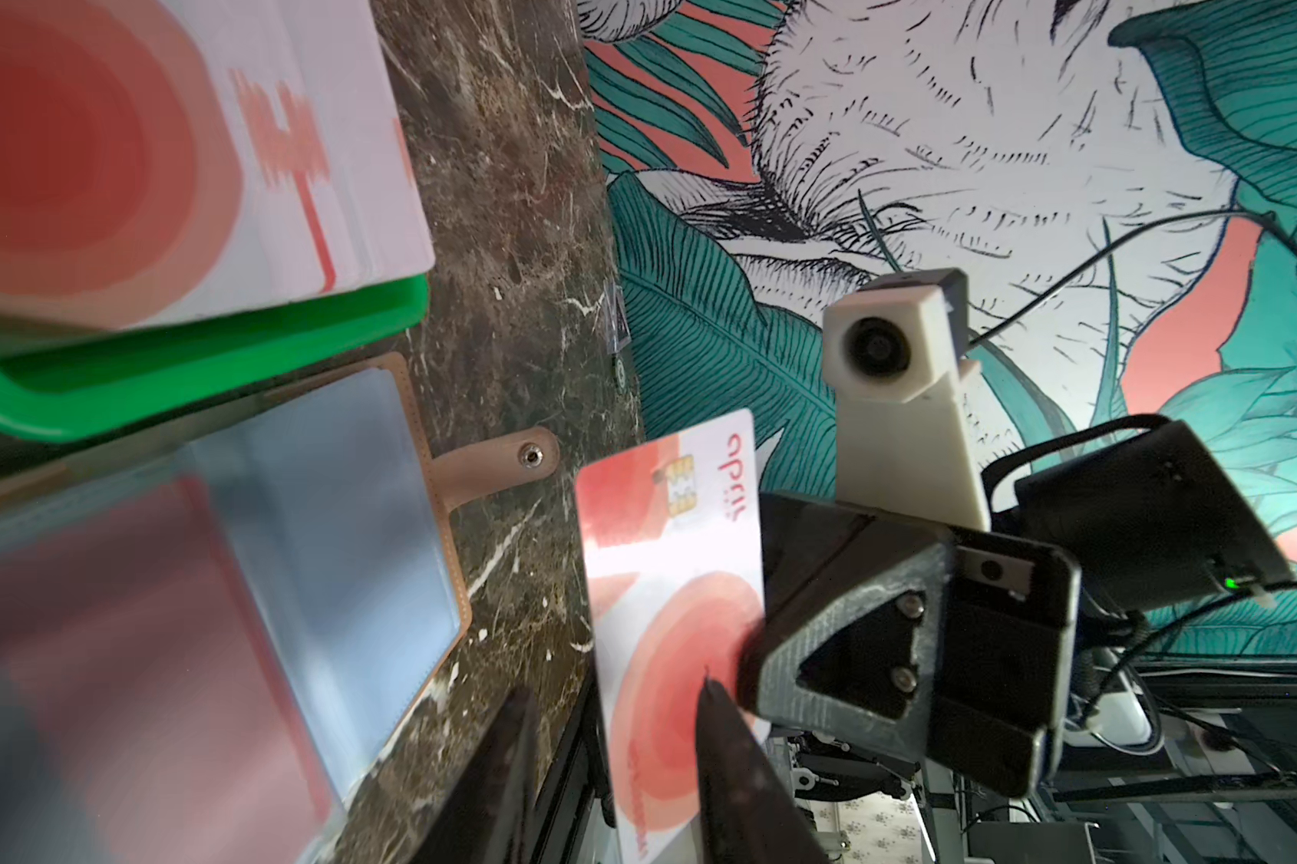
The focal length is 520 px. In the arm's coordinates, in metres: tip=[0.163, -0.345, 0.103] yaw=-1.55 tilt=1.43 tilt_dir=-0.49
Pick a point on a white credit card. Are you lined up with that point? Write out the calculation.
White credit card: at (666, 608)
Going straight down, the gripper lands at: (612, 708)
Offset right in the picture ≈ 0.000 m
Offset up in the picture ≈ 0.016 m
Picture right, in the arm's axes = (cos(yaw), sin(yaw)) = (cos(-1.55), sin(-1.55)) = (0.021, -1.000)
Picture up, in the arm's axes = (-sin(yaw), cos(yaw)) = (1.000, 0.021)
Move = offset right × picture right + offset up × picture up = 0.000 × (0.021, -1.000) + 0.016 × (1.000, 0.021) = (0.016, 0.000) m
Goal = tip + move = (0.163, -0.345) + (0.016, 0.000) = (0.179, -0.345) m
Length of the move = √(0.016² + 0.000²) = 0.016 m
Lined up (within 0.02 m)? 0.016 < 0.02, so yes
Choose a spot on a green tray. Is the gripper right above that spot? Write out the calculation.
Green tray: at (209, 351)
Going straight down, the gripper lands at: (612, 708)
Offset right in the picture ≈ -0.058 m
Offset up in the picture ≈ 0.044 m
Picture right, in the arm's axes = (cos(yaw), sin(yaw)) = (cos(-1.55), sin(-1.55)) = (0.021, -1.000)
Picture up, in the arm's axes = (-sin(yaw), cos(yaw)) = (1.000, 0.021)
Move = offset right × picture right + offset up × picture up = -0.058 × (0.021, -1.000) + 0.044 × (1.000, 0.021) = (0.043, 0.059) m
Goal = tip + move = (0.163, -0.345) + (0.043, 0.059) = (0.206, -0.286) m
Length of the move = √(0.043² + 0.059²) = 0.073 m
Lined up (within 0.02 m)? 0.073 ≥ 0.02, so no
